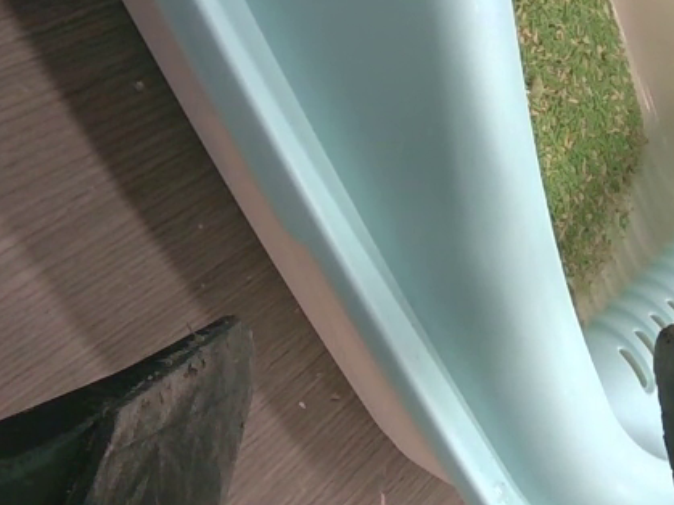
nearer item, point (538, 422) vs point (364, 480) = Point (538, 422).
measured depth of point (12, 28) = 23 cm.
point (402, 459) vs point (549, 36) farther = Point (549, 36).
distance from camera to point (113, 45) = 25 cm.
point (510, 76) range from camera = 15 cm.
